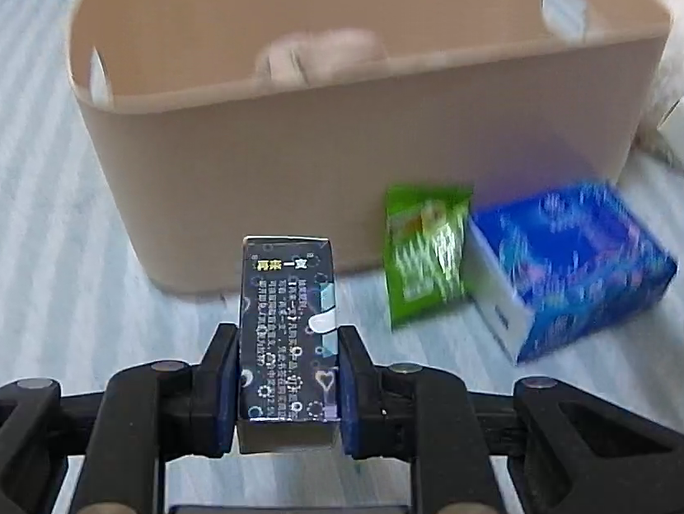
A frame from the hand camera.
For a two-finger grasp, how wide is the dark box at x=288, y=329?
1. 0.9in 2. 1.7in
1. 0.9in
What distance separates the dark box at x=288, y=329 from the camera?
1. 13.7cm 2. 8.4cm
1. 13.7cm
